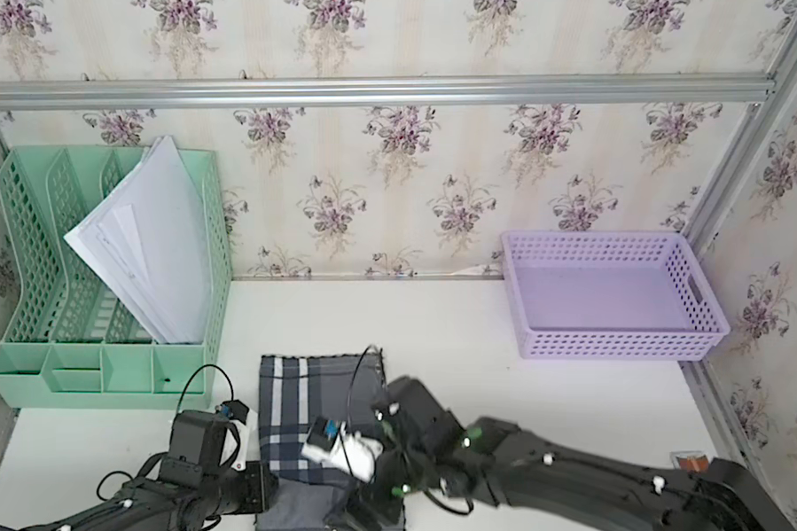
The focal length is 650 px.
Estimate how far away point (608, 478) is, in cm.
53.8
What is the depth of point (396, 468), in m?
0.738
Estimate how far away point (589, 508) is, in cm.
53.6
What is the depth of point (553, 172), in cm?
111.3
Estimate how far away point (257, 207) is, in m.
1.157
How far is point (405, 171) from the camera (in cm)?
110.9
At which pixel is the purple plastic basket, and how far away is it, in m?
(575, 294), 1.233 m
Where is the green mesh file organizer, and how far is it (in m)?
(81, 339), 1.123 m
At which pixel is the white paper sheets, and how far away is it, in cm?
(152, 233), 96.3 cm
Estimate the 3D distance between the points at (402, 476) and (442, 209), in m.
0.599
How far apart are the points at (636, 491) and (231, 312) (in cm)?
82.6
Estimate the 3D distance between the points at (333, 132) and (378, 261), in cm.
28.4
